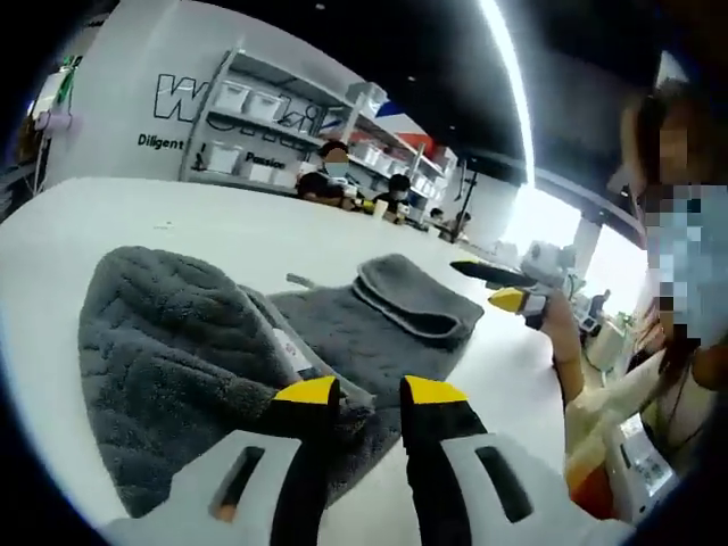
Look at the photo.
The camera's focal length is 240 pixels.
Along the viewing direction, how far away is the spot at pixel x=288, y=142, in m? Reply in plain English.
The distance from the camera to the spot at pixel x=288, y=142 is 2.517 m.
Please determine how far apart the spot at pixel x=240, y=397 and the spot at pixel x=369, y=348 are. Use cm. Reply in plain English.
A straight line from the spot at pixel x=240, y=397 to the spot at pixel x=369, y=348 would be 12.0 cm long.
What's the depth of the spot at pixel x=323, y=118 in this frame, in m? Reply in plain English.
From where the picture was taken, the spot at pixel x=323, y=118 is about 2.646 m away.
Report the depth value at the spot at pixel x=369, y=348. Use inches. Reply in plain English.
The camera is separated from the spot at pixel x=369, y=348 by 7.8 in.
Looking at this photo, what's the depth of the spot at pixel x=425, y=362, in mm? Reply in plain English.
In this image, the depth of the spot at pixel x=425, y=362 is roughly 206 mm.
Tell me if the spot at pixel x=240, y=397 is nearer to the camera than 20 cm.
Yes
